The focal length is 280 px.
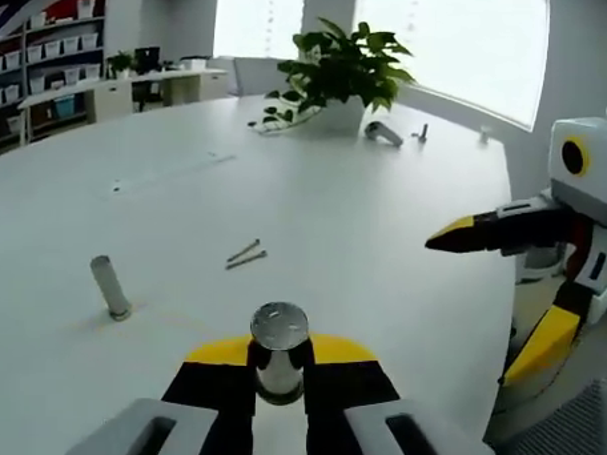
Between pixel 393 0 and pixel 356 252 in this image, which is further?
pixel 393 0

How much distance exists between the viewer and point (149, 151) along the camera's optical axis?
554mm

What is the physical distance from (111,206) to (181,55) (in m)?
4.992

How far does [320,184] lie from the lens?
0.504 meters

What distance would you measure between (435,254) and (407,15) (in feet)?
8.018

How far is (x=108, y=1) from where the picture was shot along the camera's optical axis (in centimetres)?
264.3

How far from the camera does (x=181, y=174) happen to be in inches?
18.49

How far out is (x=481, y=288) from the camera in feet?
1.063

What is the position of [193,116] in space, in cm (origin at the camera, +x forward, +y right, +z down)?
(82.5, -35.4, -36.4)

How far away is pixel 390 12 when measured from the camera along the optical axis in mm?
1884

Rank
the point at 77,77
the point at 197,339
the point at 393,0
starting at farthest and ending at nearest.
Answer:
1. the point at 77,77
2. the point at 393,0
3. the point at 197,339

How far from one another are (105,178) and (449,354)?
1.928 ft

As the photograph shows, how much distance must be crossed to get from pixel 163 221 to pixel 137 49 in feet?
11.462

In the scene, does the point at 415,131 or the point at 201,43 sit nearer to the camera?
the point at 415,131

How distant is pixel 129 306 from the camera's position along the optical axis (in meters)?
0.226

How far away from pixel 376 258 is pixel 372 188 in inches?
8.31

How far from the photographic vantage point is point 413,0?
1706mm

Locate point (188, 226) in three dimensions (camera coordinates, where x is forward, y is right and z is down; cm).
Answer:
(35.0, -15.0, 0.0)

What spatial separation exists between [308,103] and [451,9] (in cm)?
206.2

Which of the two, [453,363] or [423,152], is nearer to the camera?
[453,363]

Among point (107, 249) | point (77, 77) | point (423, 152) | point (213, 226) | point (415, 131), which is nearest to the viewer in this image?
point (107, 249)

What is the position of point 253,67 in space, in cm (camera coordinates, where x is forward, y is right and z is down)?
(124.5, -23.6, -80.6)

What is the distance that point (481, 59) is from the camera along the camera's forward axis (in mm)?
1625
